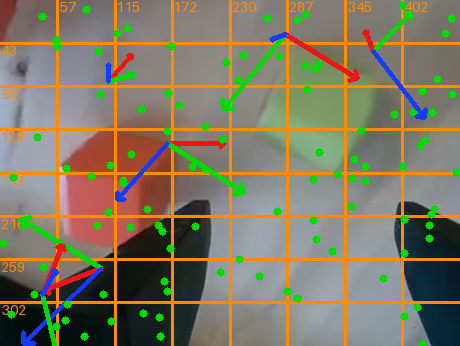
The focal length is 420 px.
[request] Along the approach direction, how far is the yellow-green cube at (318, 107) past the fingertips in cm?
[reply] Around 2.7 centimeters
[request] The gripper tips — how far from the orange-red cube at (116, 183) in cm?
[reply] Around 6.5 centimeters
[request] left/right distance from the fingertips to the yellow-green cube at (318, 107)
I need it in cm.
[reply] Right 0.4 centimeters
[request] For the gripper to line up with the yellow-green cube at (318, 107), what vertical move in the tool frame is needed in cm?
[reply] Up 2.4 centimeters
